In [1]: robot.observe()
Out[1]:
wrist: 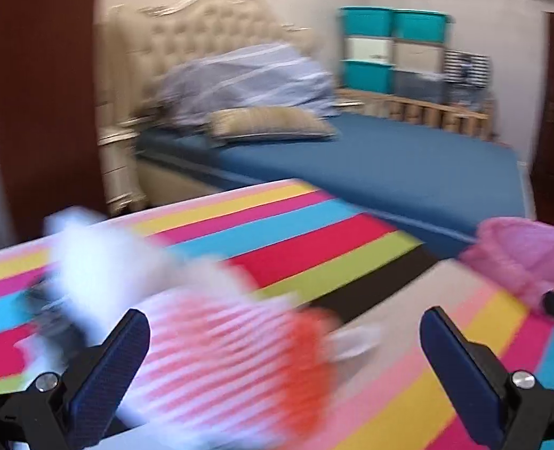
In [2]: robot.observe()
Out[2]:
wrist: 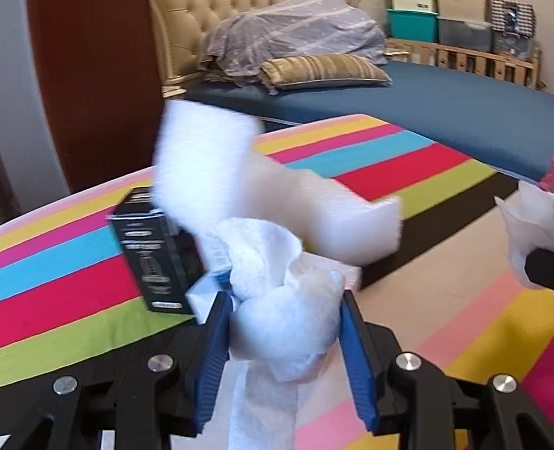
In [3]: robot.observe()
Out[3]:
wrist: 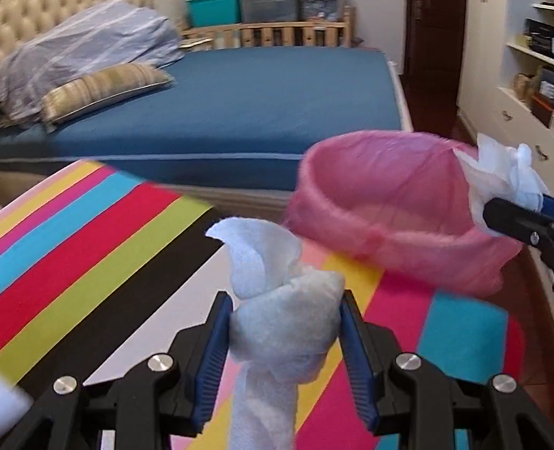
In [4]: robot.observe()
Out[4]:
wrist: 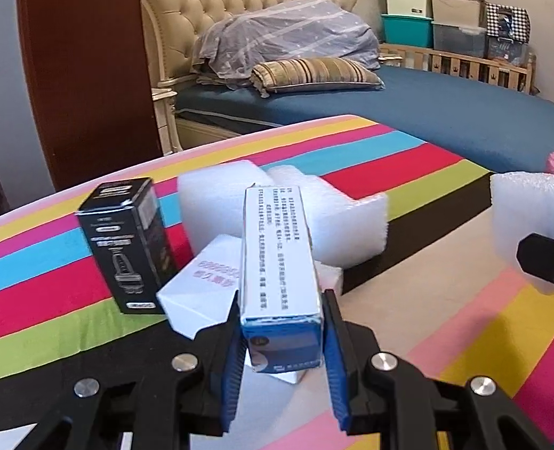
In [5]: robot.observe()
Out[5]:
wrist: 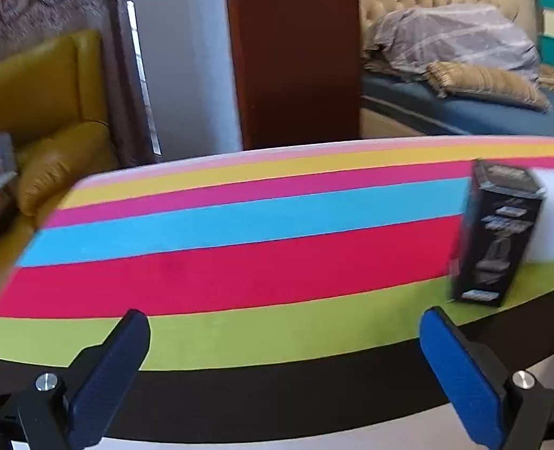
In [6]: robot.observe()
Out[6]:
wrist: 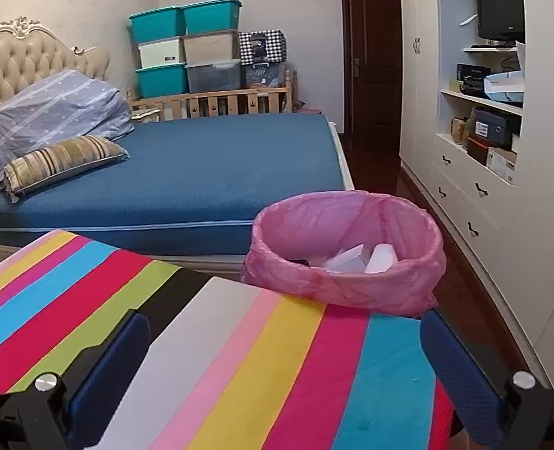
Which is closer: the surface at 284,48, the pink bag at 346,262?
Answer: The pink bag at 346,262
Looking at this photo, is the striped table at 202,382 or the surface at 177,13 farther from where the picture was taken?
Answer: The surface at 177,13
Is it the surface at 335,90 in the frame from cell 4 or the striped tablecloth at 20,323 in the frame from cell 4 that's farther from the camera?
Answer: The surface at 335,90 in the frame from cell 4
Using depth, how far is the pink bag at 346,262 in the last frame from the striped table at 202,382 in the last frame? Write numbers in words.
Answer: Twenty-five centimetres
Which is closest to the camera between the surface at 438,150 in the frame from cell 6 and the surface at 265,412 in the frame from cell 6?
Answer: The surface at 265,412 in the frame from cell 6
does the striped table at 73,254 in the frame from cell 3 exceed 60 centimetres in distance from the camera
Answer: No
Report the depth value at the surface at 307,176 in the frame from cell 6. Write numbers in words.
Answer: One hundred one centimetres
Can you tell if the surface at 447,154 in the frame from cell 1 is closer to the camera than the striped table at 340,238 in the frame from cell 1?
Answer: No
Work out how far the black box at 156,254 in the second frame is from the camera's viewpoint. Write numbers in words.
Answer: Nineteen centimetres
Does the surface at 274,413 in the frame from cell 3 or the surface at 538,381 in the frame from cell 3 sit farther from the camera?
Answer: The surface at 538,381 in the frame from cell 3
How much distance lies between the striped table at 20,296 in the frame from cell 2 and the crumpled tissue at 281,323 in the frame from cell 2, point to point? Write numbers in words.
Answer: Twenty-nine centimetres
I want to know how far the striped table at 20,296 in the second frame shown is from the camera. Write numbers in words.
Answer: Twenty-four centimetres
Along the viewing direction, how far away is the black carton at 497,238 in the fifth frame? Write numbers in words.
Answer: Fifteen centimetres
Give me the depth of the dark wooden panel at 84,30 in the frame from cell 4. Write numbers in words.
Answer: Forty-nine centimetres
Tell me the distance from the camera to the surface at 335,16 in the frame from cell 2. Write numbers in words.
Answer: One hundred seventy-two centimetres
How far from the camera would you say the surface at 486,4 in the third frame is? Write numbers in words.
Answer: One hundred fifty centimetres
